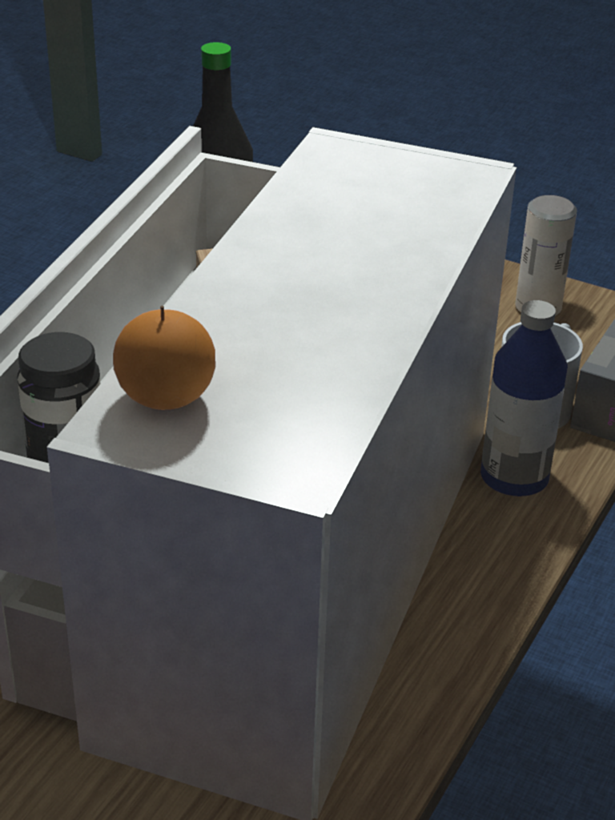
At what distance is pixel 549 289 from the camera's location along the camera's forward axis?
5.176ft

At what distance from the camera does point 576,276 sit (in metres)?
3.100

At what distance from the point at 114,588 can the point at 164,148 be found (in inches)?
106.21

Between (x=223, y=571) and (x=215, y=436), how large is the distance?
8.8cm

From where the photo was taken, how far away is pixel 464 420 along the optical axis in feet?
4.238

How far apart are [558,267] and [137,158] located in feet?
6.934

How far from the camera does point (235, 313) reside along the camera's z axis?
1.053 m

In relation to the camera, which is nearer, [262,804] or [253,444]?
[253,444]

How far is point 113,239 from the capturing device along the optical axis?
120.0 centimetres

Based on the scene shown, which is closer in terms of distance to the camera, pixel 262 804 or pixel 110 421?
pixel 110 421

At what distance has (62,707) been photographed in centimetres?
110.4

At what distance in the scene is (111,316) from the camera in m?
1.213

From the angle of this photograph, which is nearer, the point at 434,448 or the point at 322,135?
the point at 434,448

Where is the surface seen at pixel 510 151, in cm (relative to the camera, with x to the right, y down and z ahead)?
(51.3, -65.2, 358.1)

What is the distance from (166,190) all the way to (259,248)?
0.189m

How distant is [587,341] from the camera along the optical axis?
1572 mm

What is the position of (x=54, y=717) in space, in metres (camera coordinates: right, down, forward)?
(-0.200, 0.243, 1.124)
